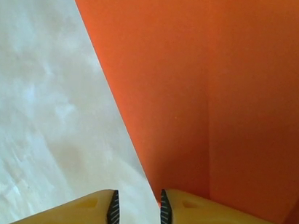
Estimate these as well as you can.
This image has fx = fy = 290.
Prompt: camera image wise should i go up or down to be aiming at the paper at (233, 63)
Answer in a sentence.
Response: In image space, the end effector points at the paper at (233, 63) after moving up.

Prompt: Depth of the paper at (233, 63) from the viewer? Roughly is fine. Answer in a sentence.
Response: The scene depth at the paper at (233, 63) is 8 cm.

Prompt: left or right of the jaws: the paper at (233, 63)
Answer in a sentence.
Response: The side of the gripper that the paper at (233, 63) is on is the right.

